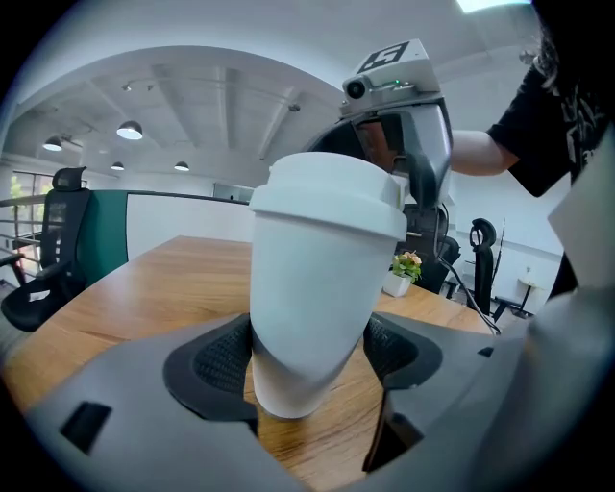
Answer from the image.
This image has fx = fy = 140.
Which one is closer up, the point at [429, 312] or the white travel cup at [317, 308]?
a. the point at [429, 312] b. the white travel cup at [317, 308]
b. the white travel cup at [317, 308]

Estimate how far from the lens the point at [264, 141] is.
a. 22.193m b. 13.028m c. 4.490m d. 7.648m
c. 4.490m

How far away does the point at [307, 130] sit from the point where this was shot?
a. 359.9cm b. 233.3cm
a. 359.9cm

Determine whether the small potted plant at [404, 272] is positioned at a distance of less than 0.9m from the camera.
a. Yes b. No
a. Yes

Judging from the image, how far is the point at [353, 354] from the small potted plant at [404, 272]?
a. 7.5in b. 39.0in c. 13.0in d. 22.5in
c. 13.0in

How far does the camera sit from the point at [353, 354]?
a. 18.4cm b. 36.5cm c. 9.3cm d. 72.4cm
a. 18.4cm

